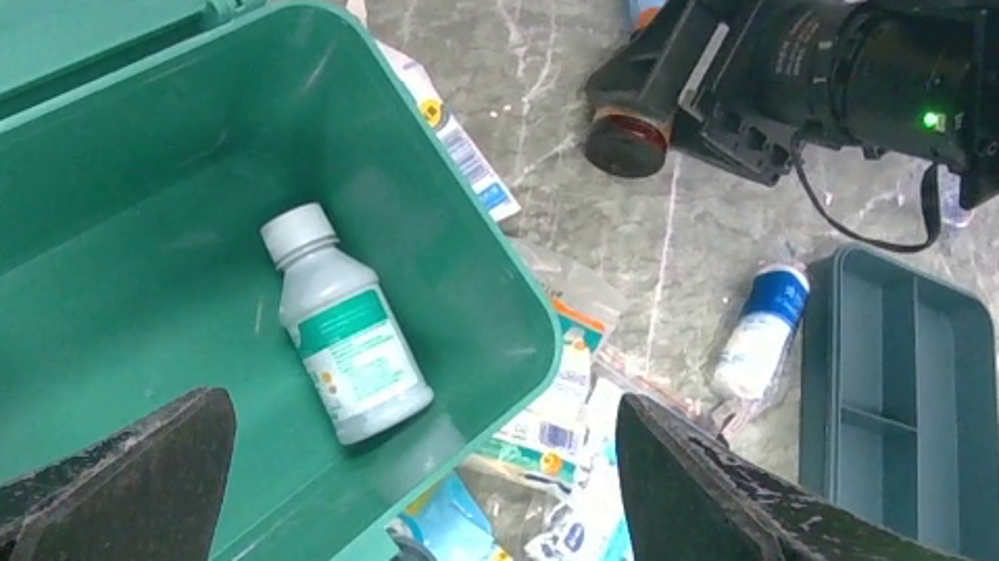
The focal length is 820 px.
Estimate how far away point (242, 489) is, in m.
0.345
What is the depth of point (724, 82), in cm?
37.5
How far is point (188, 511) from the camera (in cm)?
12.6
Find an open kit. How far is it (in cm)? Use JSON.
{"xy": [40, 286], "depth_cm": 32.8}
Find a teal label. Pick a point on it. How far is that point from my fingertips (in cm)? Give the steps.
Where the fingertips would meet: pixel (461, 415), depth ≈ 14.9 cm
Teal label: pixel (343, 353), depth ≈ 33.2 cm
Forward = object depth - fingertip depth = 33.2 - 14.9 = 18.3 cm
Right of the fingertips ≈ -4.6 cm
Down from the fingertips ≈ -0.2 cm
Straight-line distance = sqrt(forward^2 + right^2 + down^2) = sqrt(18.3^2 + (-4.6)^2 + (-0.2)^2) = 18.9 cm
